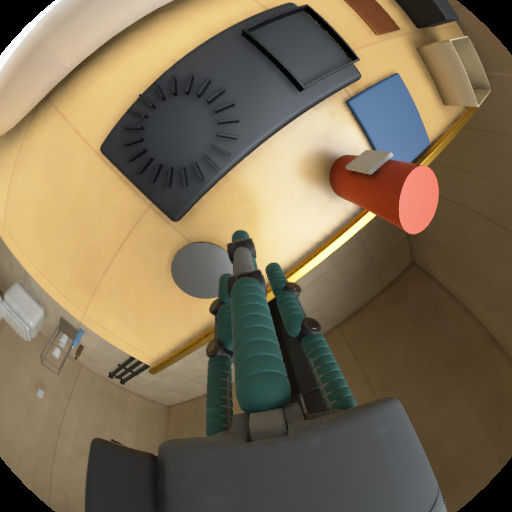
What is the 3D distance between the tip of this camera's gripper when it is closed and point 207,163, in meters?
0.115

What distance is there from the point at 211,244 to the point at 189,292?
8.4 cm

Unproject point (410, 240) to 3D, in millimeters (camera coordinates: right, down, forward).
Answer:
(1413, -142, 1404)

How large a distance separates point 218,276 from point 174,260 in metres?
0.063

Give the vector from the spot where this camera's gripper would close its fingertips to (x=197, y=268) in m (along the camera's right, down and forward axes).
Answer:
(-0.071, 0.004, 0.076)

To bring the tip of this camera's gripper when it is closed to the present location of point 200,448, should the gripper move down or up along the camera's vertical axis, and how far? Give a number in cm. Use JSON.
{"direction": "down", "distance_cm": 3.2}

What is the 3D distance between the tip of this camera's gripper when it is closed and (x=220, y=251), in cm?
8.1

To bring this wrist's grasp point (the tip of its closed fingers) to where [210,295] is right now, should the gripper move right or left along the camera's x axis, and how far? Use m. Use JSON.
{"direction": "left", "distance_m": 0.059}

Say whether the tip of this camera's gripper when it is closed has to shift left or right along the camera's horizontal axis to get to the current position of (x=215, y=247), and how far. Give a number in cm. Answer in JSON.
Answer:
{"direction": "left", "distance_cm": 4.4}

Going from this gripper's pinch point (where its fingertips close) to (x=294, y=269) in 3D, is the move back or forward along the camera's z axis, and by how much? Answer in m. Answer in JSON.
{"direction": "forward", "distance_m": 0.090}

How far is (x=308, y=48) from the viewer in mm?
123

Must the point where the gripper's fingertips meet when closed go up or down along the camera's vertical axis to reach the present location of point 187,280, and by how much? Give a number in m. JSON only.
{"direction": "down", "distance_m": 0.021}

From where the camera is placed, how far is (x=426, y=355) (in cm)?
97.0

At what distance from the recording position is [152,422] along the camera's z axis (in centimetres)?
202.7

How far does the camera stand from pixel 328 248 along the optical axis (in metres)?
0.252

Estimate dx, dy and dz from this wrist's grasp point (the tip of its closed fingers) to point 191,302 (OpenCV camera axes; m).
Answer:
(-0.092, 0.058, 0.108)

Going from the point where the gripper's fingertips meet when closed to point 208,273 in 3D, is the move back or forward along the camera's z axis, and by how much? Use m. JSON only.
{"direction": "forward", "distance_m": 0.082}

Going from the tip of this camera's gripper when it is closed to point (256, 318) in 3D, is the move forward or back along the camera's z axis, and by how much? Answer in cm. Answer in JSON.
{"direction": "back", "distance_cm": 11.0}

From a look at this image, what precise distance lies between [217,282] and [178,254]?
0.217ft

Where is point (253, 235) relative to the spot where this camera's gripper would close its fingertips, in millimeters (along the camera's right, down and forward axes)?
(4, -38, 70)
